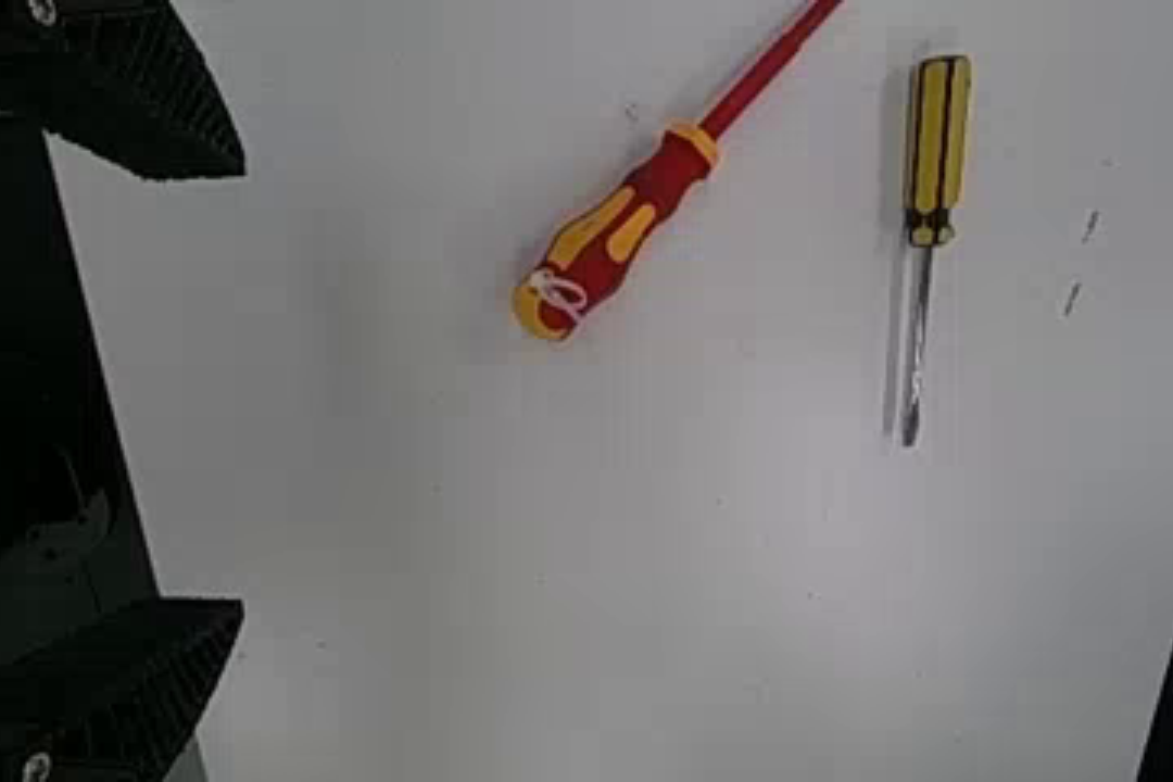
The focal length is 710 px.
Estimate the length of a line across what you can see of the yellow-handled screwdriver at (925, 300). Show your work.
Actual span ≈ 17.6 cm
Opposite edges: (916, 439), (943, 58)
Span in pixels = √((943 - 916)² + (439 - 58)²) = 382 px
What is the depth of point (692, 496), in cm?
34.2
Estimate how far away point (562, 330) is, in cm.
26.9
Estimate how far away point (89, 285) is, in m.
0.255
